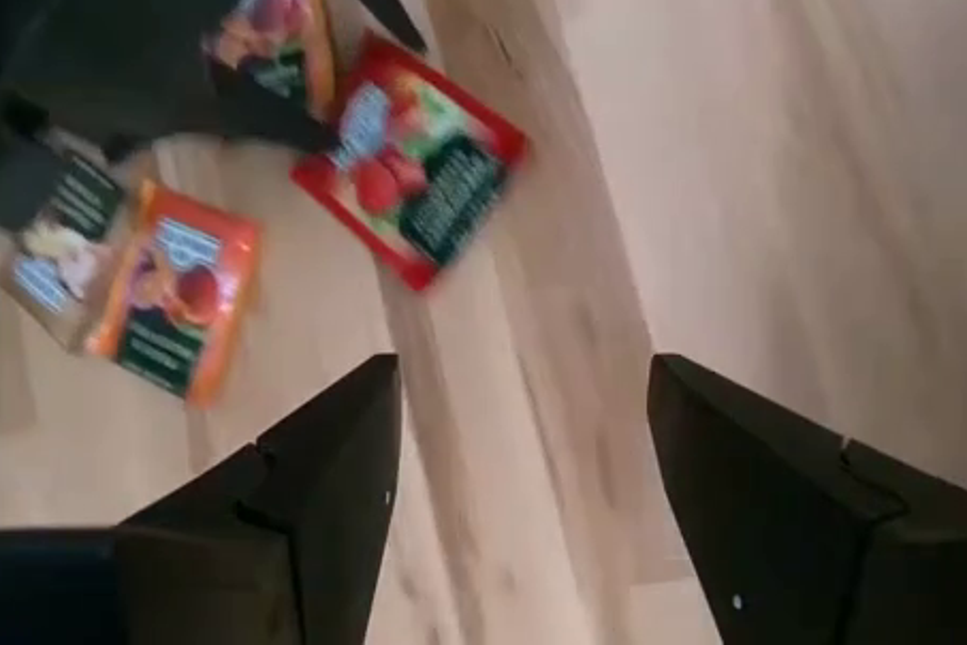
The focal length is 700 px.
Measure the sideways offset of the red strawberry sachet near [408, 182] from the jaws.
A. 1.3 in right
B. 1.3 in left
B
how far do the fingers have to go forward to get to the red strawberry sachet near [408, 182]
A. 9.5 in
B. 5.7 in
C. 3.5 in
B
